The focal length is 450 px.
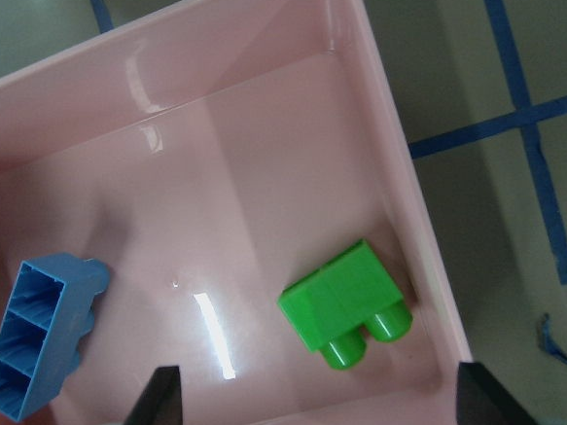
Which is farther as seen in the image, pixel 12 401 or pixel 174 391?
pixel 12 401

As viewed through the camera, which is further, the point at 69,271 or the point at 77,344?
the point at 77,344

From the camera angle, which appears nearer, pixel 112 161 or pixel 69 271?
pixel 69 271

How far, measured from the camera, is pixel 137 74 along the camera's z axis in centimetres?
24.0

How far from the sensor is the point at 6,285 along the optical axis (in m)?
0.338

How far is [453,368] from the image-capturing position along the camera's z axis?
8.70 inches

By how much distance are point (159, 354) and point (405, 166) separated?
0.228 m

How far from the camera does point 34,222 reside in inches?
13.06

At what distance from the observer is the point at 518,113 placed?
272 millimetres

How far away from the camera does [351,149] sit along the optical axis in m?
0.289

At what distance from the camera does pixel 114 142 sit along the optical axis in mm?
317

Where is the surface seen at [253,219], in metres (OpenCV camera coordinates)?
(-0.020, 0.005, 0.303)

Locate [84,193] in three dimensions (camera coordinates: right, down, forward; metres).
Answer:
(-0.142, -0.014, 0.323)

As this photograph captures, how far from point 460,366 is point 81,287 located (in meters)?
0.242

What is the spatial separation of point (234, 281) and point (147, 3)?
0.202 metres

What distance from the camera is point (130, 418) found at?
0.114m

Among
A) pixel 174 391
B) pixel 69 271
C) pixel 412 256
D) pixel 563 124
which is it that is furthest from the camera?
pixel 69 271

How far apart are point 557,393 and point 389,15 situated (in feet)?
0.844

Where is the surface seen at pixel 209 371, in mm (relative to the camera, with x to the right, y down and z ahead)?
(-51, 110, 314)

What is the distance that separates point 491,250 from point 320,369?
0.133 metres

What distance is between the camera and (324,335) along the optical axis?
26.4 cm

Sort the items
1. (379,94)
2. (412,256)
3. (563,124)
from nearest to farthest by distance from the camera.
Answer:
(379,94) < (412,256) < (563,124)

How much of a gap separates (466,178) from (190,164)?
179 millimetres
